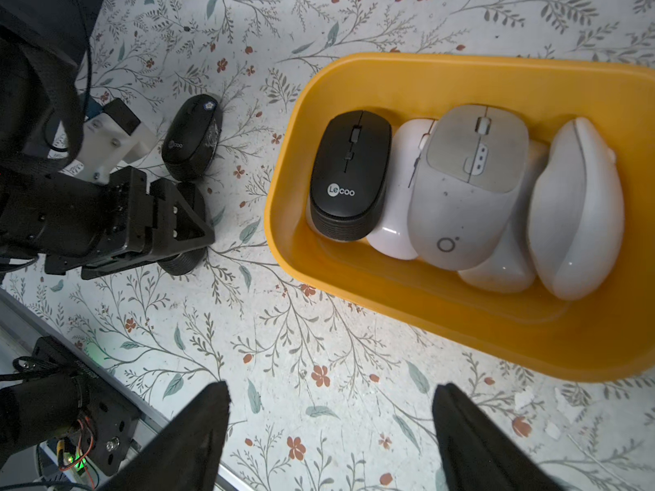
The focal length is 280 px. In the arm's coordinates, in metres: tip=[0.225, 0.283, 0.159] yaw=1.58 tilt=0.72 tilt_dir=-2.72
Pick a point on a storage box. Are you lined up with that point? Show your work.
Storage box: at (597, 338)
Going straight down, the gripper lands at: (392, 338)
Gap right in the picture ≈ 0.125 m
Gap up in the picture ≈ 0.011 m
Picture right, in the arm's axes = (cos(yaw), sin(yaw)) = (cos(1.58), sin(1.58)) = (-0.009, 1.000)
Picture up, in the arm's axes = (-sin(yaw), cos(yaw)) = (-1.000, -0.009)
Move = gap right × picture right + gap up × picture up = 0.125 × (-0.009, 1.000) + 0.011 × (-1.000, -0.009) = (-0.012, 0.125) m
Target = tip + move = (0.225, 0.283) + (-0.012, 0.125) = (0.213, 0.408) m
Length of the move = √((-0.012)² + 0.125²) = 0.126 m
Lined up (within 0.02 m)? 0.126 ≥ 0.02, so no
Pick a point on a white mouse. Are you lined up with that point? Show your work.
White mouse: at (576, 212)
Going straight down, the gripper lands at: (392, 338)
Gap right in the picture ≈ 0.115 m
Gap up in the picture ≈ 0.079 m
Picture right, in the arm's axes = (cos(yaw), sin(yaw)) = (cos(1.58), sin(1.58)) = (-0.009, 1.000)
Picture up, in the arm's axes = (-sin(yaw), cos(yaw)) = (-1.000, -0.009)
Move = gap right × picture right + gap up × picture up = 0.115 × (-0.009, 1.000) + 0.079 × (-1.000, -0.009) = (-0.080, 0.114) m
Target = tip + move = (0.225, 0.283) + (-0.080, 0.114) = (0.145, 0.397) m
Length of the move = √((-0.080)² + 0.114²) = 0.139 m
Lined up (within 0.02 m)? 0.139 ≥ 0.02, so no
